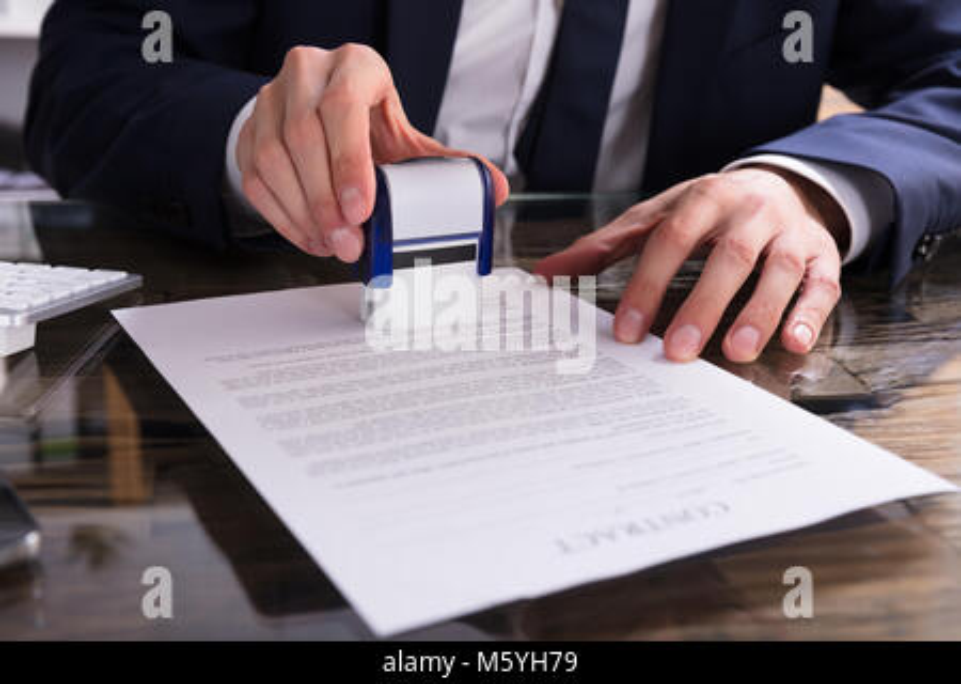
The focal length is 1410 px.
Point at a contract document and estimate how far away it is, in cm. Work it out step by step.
Pixel: (500, 452)
Endpoints: (122, 323), (949, 490)
Span in the image = √((949 − 122)² + (490 − 323)²) = 844 px
Actual span ≈ 33.0 cm
Depth = focal length × actual span / span in the image = 1410 × 33.0 / 844 = 55.1 cm
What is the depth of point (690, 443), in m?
0.564
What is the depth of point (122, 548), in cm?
50.6
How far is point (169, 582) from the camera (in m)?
0.490
